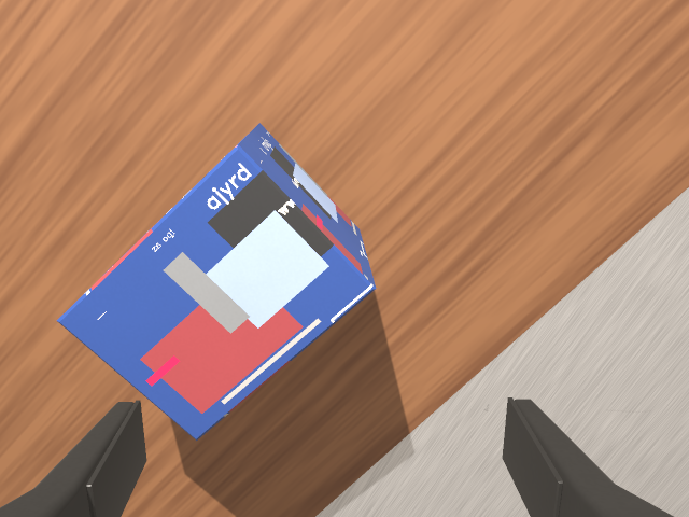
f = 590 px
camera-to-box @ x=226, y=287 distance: 15.4 cm
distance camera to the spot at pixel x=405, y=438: 24.3 cm
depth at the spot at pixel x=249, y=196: 14.7 cm
